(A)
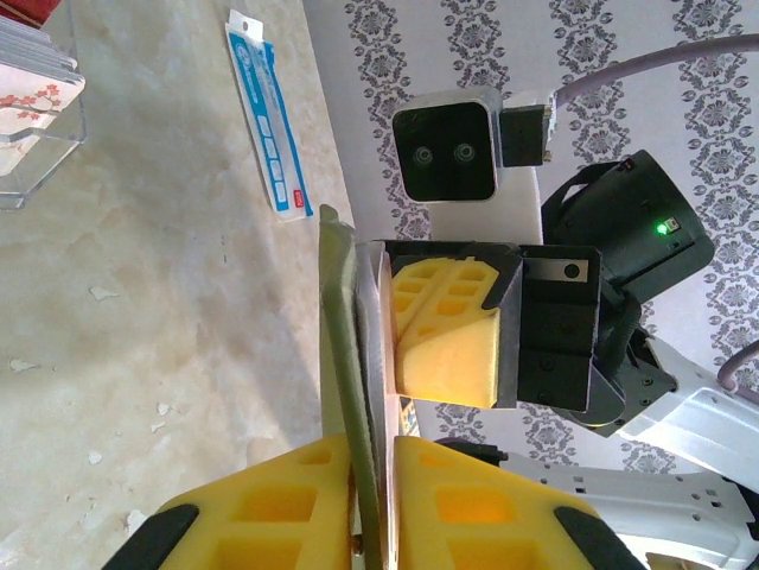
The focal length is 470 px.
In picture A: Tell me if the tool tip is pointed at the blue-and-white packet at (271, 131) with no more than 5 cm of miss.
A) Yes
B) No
B)
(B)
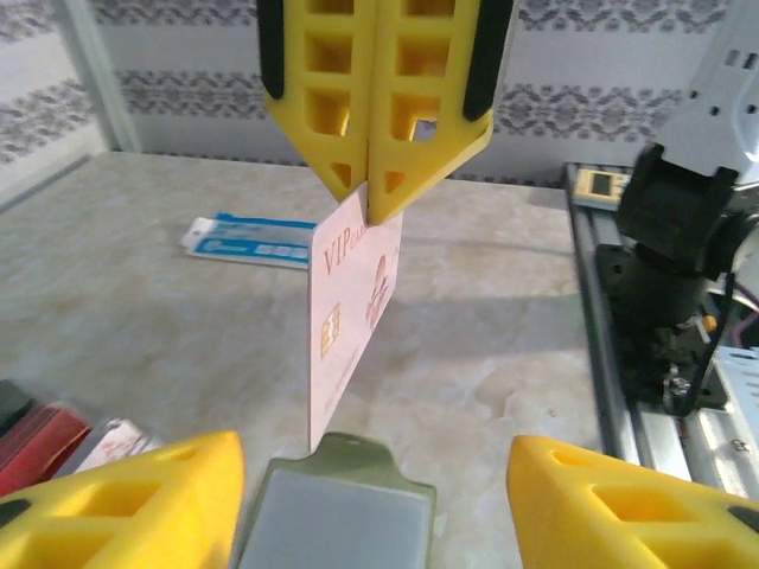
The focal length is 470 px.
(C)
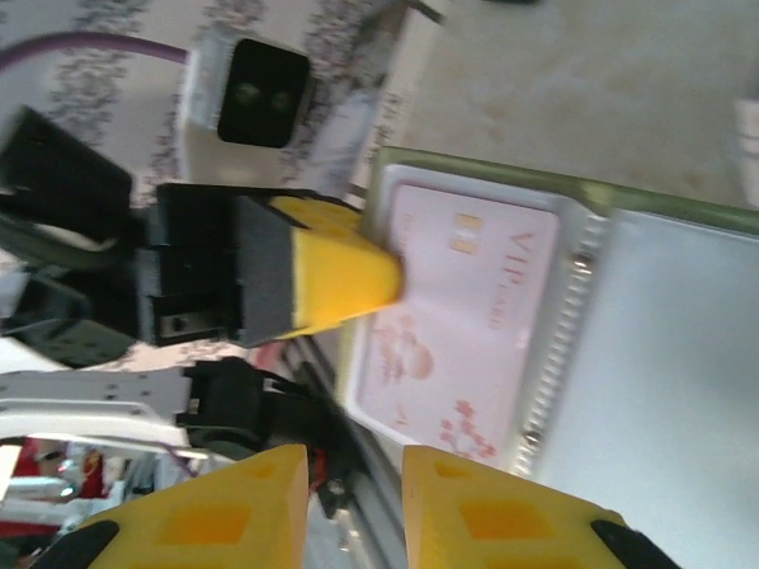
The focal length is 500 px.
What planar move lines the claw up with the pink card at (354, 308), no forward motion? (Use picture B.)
0.5 cm to the left and 1.5 cm up.
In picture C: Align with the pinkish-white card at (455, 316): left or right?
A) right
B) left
A)
